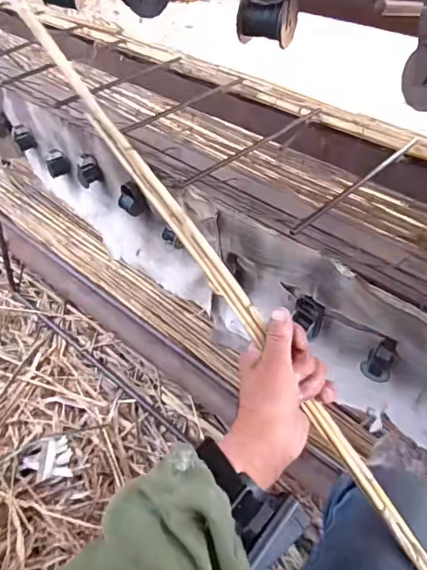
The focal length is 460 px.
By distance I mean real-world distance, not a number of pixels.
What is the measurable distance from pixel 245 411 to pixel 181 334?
1.011 m

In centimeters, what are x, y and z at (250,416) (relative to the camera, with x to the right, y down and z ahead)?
(2.8, 10.0, 36.8)

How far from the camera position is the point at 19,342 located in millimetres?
1444

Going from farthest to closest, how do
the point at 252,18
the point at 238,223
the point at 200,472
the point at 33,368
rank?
the point at 33,368, the point at 238,223, the point at 252,18, the point at 200,472

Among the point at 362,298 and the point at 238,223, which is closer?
the point at 362,298

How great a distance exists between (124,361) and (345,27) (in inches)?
43.91

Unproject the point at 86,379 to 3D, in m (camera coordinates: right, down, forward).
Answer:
(-0.374, 0.274, 1.380)

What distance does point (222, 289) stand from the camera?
15.91 inches

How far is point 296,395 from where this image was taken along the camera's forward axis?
1.247 ft

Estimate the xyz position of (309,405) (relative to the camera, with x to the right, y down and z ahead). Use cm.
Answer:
(8.1, 10.1, 40.5)

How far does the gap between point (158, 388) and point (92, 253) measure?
21.04 inches

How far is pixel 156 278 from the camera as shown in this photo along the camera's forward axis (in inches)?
45.76

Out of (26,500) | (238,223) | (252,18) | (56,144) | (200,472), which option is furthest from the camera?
(56,144)

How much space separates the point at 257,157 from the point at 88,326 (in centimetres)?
80.7

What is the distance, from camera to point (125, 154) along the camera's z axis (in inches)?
16.07

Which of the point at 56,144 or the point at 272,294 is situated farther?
the point at 56,144

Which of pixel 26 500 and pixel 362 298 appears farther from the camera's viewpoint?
pixel 26 500

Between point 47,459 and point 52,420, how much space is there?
0.392 ft

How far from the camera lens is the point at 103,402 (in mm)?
1318

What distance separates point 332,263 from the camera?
72.8 cm

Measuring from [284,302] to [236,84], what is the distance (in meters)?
0.400

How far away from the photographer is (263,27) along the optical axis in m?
0.410

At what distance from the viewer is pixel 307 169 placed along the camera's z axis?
0.949m
